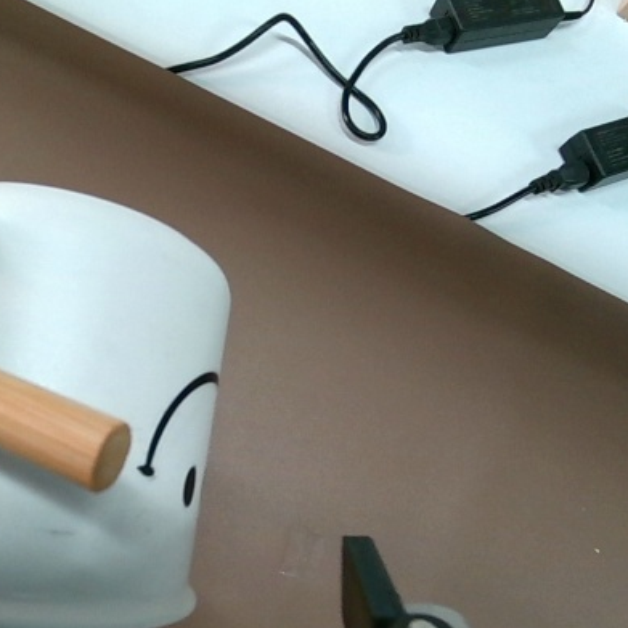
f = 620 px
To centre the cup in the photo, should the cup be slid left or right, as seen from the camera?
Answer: right
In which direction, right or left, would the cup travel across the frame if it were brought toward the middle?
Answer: right
